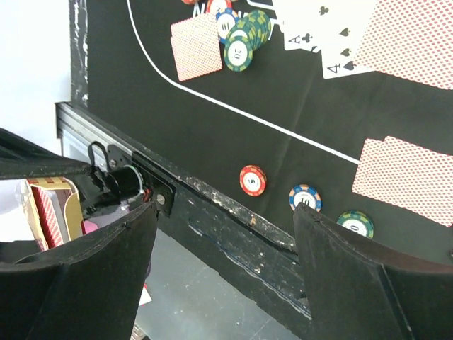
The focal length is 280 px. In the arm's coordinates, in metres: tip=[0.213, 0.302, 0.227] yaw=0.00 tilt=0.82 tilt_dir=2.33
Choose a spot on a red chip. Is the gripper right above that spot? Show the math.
Red chip: at (252, 178)
Going straight down, the gripper lands at: (337, 145)
Error right in the image: about -0.104 m
Error up in the image: about -0.058 m
Image right, in the arm's axes = (cos(yaw), sin(yaw)) = (cos(0.00), sin(0.00)) = (1.000, 0.000)
Image up, in the arm's axes = (-sin(yaw), cos(yaw)) = (0.000, 1.000)
Move = error right * image right + error up * image up = -0.104 * (1.000, 0.000) + (-0.058) * (0.000, 1.000) = (-0.104, -0.058) m
Target = tip + move = (0.213, 0.302) + (-0.104, -0.058) = (0.109, 0.244) m
Length of the move = sqrt((-0.104)^2 + (-0.058)^2) = 0.119 m
Lined up (within 0.02 m)? 0.119 >= 0.02, so no
